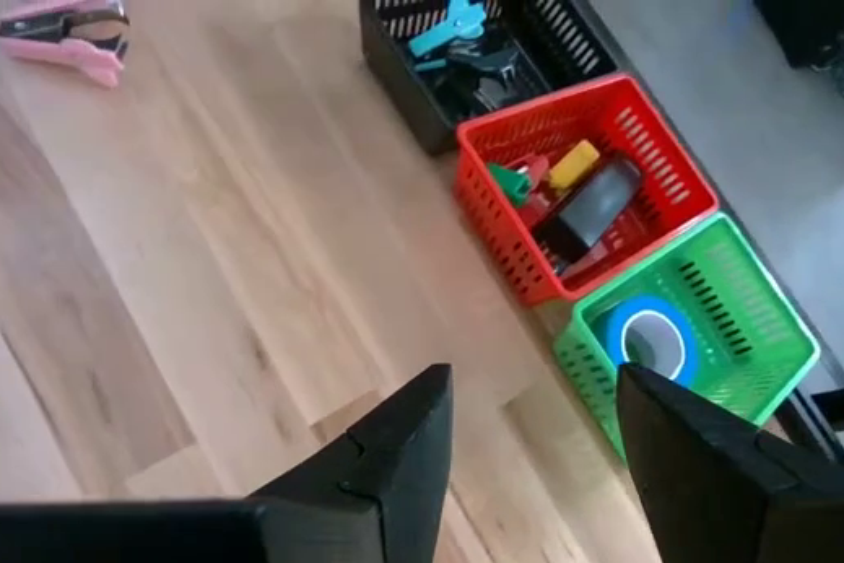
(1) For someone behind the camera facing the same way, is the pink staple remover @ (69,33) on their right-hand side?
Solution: No.
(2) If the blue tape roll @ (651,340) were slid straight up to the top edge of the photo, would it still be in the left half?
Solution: No.
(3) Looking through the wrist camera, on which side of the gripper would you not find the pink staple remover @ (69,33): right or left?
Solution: Right.
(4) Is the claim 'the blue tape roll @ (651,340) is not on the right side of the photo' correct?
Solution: No.
